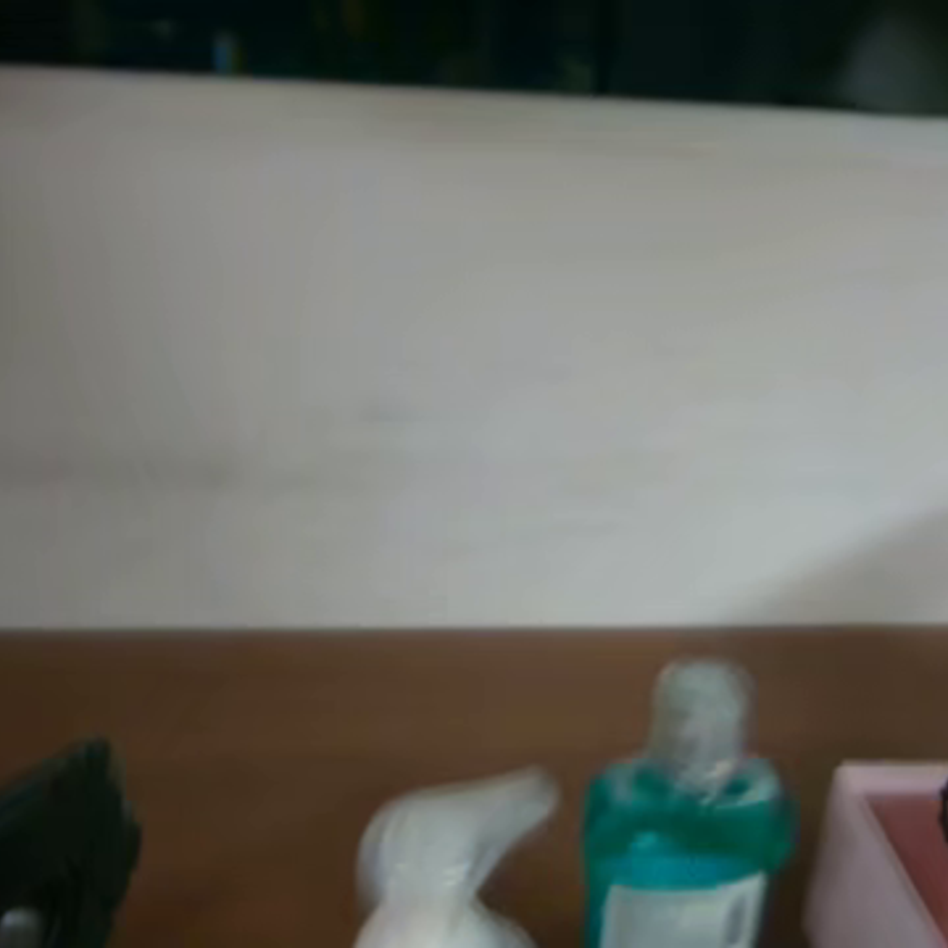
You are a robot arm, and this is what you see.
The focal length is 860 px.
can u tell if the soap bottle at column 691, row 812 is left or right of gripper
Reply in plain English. Horizontally, the soap bottle at column 691, row 812 is offset from the gripper to the right.
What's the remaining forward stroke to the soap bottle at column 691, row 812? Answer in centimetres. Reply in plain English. Looking down the gripper's axis, the fingertips are behind the soap bottle at column 691, row 812 by 14 cm.
